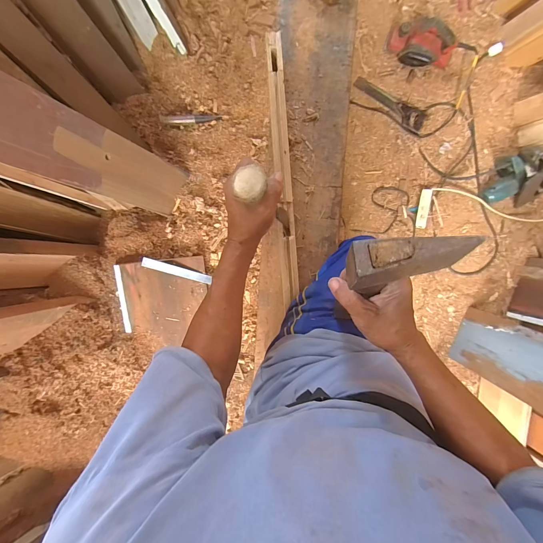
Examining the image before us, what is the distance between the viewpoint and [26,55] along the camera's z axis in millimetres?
624

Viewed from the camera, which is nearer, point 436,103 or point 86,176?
point 86,176

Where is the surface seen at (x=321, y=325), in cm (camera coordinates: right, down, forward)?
(8.9, 9.6, 52.2)

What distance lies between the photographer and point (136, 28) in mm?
927

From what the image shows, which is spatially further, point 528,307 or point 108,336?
point 528,307

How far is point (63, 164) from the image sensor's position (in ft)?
2.17

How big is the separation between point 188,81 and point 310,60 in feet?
1.96

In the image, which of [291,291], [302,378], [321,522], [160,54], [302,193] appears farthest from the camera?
[160,54]

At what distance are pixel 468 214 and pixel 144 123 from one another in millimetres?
1318

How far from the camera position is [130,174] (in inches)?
32.16

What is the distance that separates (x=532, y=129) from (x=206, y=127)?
127.8 cm

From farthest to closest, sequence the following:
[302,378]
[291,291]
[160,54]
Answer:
[160,54], [291,291], [302,378]

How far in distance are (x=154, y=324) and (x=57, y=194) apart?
1.552 feet

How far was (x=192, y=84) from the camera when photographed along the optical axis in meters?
1.05

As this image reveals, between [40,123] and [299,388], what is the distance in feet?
2.39

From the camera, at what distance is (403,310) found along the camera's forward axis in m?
0.34

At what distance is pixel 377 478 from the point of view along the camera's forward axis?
0.795 ft

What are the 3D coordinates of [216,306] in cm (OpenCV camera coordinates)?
(-7.9, 5.0, 41.4)

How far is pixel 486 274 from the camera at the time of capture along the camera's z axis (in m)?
1.27

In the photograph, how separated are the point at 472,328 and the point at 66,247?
1.50 m

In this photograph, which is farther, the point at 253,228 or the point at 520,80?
the point at 520,80

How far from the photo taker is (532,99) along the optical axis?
1146 millimetres

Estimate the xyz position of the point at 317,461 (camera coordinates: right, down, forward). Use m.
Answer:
(0.040, 0.166, 0.255)
